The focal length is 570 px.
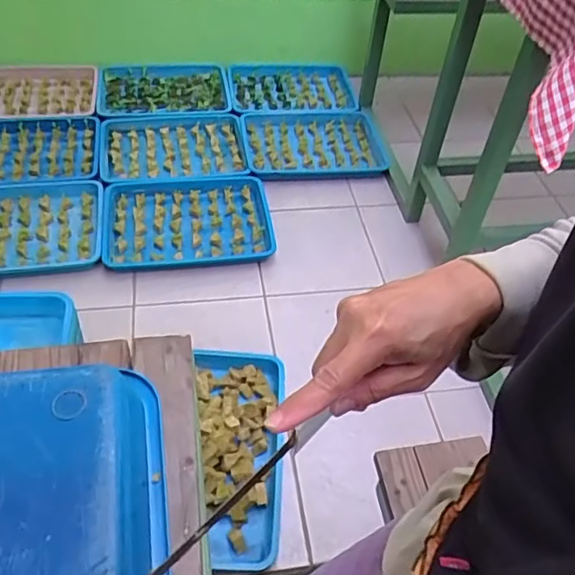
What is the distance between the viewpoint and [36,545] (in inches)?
11.17

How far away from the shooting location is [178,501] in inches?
13.63

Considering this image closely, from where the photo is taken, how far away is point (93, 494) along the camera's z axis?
30.1cm

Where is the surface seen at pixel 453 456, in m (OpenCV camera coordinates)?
(0.199, 0.203, 0.684)

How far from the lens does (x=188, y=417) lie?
0.383 metres

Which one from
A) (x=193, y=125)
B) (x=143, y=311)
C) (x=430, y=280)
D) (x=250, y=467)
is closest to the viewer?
(x=430, y=280)

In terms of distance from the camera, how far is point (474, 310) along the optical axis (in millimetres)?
346

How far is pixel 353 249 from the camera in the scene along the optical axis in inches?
56.62

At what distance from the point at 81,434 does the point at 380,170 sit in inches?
55.65

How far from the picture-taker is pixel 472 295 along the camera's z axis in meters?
0.351

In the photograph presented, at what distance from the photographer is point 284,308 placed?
1.308m

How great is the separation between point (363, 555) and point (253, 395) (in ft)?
1.989

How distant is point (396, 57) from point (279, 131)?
1.340ft

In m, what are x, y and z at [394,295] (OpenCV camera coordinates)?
(0.064, 0.005, 0.342)

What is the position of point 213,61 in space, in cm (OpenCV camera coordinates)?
(-24.4, -74.6, 188.6)

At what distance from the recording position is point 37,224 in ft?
4.638

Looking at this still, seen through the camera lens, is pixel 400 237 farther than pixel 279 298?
Yes

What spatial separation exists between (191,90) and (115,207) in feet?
1.923

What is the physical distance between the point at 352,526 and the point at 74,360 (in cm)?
75.1

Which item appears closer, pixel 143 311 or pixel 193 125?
pixel 143 311

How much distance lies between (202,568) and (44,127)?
1.619 m

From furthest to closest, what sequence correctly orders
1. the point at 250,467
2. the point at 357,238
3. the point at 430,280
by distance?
the point at 357,238 > the point at 250,467 > the point at 430,280

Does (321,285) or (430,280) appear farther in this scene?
(321,285)
